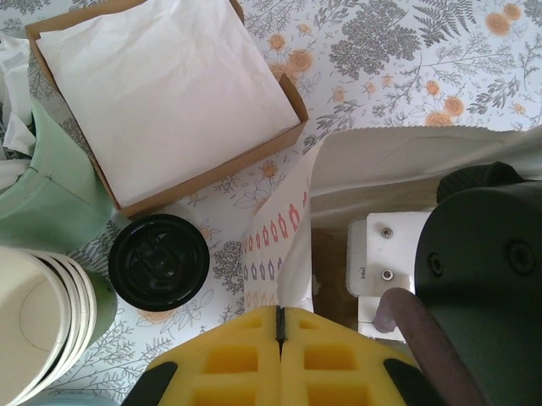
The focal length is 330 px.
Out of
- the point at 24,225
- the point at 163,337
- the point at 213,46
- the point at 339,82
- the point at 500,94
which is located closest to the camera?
the point at 24,225

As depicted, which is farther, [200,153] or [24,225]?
[200,153]

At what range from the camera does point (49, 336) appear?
26.1 cm

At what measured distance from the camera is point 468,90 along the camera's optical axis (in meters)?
0.461

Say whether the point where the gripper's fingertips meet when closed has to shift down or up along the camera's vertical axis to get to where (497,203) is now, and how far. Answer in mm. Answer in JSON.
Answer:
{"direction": "up", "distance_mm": 34}

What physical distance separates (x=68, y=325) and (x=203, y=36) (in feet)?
0.997

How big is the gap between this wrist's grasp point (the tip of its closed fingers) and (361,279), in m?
0.078

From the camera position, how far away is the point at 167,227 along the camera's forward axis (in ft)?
1.039

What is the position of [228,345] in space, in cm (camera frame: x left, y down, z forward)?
(1.0, 3.1, 7.1)

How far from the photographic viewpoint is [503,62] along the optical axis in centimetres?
48.4

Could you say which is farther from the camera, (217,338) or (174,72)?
(174,72)

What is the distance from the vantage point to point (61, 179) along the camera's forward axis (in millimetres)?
225

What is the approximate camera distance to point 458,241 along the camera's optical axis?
69 mm

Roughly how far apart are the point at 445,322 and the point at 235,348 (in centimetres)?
5.0

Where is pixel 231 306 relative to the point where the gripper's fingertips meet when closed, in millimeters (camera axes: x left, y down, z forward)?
(46, 72, 247)

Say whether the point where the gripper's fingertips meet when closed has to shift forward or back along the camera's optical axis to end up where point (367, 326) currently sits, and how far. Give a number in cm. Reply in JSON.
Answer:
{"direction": "forward", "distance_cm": 6.1}

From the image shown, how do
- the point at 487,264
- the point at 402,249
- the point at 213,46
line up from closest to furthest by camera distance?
1. the point at 487,264
2. the point at 402,249
3. the point at 213,46

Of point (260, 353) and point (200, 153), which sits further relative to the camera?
point (200, 153)

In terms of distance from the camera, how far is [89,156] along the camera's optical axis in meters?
0.296

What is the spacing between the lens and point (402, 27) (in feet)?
1.532

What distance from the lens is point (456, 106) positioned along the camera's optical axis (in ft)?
1.476

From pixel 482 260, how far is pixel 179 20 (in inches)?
15.15

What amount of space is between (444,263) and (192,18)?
1.227 feet

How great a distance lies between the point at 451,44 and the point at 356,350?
21.32 inches

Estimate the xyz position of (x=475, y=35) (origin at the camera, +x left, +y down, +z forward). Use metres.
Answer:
(-0.301, -0.252, 0.488)

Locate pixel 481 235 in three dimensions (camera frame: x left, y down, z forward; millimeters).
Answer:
(-39, 6, 62)

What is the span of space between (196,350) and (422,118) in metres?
0.449
